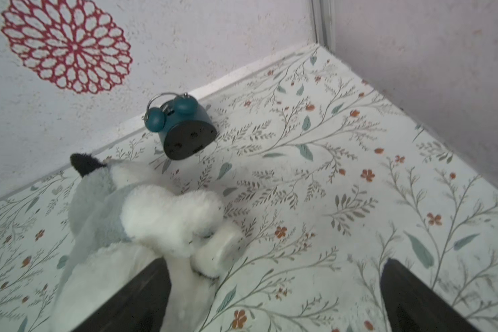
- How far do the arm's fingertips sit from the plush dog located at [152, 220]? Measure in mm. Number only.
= 142
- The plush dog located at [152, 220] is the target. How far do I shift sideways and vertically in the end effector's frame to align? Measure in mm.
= 106 to the left, then 50 down
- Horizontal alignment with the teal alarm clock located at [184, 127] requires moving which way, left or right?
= left
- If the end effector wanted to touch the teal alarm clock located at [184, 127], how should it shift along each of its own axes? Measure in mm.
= 141 to the left, then 40 down, then 251 forward
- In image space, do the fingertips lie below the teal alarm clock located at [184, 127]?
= yes
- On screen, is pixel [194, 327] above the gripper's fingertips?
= no
